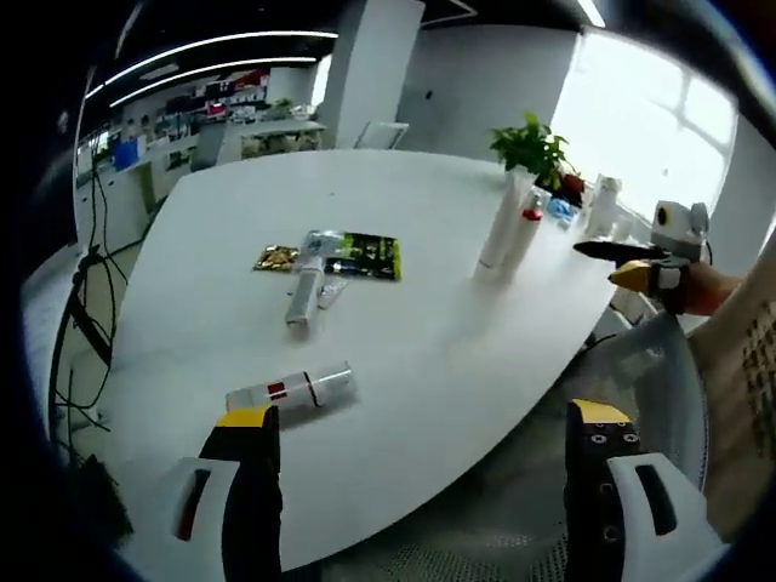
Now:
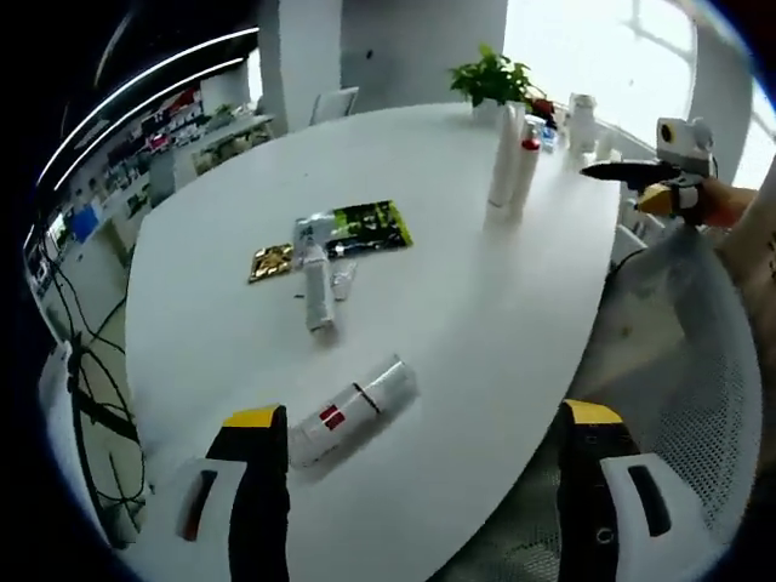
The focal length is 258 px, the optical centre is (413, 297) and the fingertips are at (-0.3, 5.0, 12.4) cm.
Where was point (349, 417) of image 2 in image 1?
[290, 397]
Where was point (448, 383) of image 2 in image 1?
[386, 401]
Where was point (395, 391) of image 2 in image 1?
[336, 391]
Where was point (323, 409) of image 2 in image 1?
[272, 382]
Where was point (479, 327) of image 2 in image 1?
[432, 365]
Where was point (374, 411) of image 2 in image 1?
[312, 401]
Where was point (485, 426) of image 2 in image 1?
[407, 446]
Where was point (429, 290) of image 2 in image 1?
[400, 322]
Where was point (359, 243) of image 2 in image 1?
[355, 266]
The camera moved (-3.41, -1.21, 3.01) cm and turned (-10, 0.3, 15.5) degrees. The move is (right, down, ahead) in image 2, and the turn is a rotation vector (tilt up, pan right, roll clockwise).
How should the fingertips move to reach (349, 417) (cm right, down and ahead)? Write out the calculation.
In image 1: (290, 397)
Lens distortion: too large to triangulate
Depth ≈ 16.4 cm
Right of the camera ≈ -4.6 cm
Down from the camera ≈ 8.5 cm
Offset = (right, down, depth) − fingertips = (-4.6, 8.5, 16.4) − (-0.3, 5.0, 12.4) = (-4.3, 3.5, 4.0) cm
Between the fingers? no
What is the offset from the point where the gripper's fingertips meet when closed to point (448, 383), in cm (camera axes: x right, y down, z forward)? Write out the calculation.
In image 1: (386, 401)
Lens distortion: small
Without the rotation = (386, 401) rotated by (10, -0.3, -15.5) degrees = (408, 355)
Parallax in x = 408 − 448 = -40 px
Pixels from centre = 408 − 413 = -5 px
Depth = (focal length × move right − pixels from centre × move ahead) ÷ parallax = (258 × (-3.41) − (-5) × 3.01) ÷ (-40) = (-879.78 − (-15.05)) ÷ (-40) = -864.73 ÷ (-40) = 21.6 cm
Right of the camera ≈ 3.0 cm
Down from the camera ≈ 7.5 cm
Offset = (right, down, depth) − fingertips = (3.0, 7.5, 21.6) − (-0.3, 5.0, 12.4) = (3.3, 2.5, 9.2) cm
Between the fingers? no
